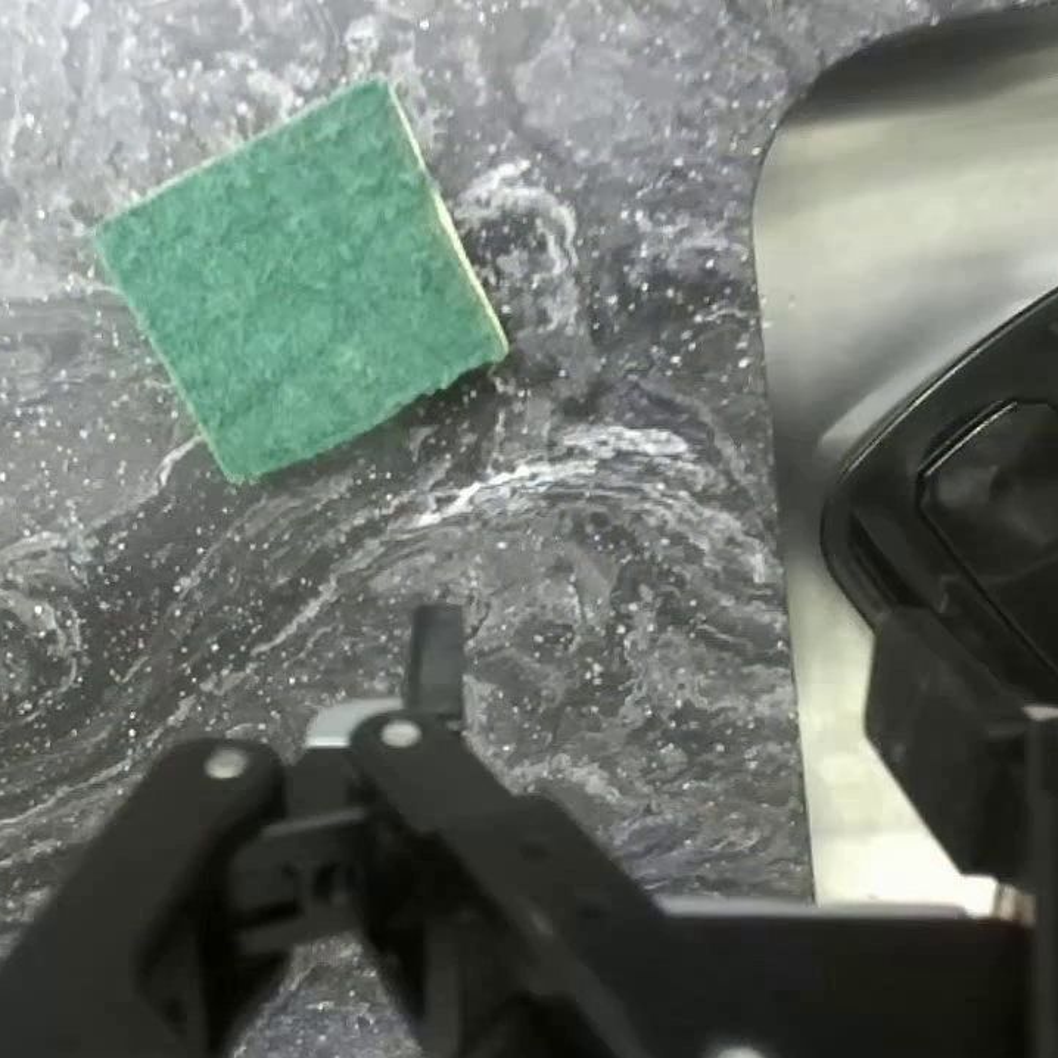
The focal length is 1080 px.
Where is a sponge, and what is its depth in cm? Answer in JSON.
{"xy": [299, 280], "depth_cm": 25.5}
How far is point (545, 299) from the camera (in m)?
0.270
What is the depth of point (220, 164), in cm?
24.7
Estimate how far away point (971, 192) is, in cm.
39.0
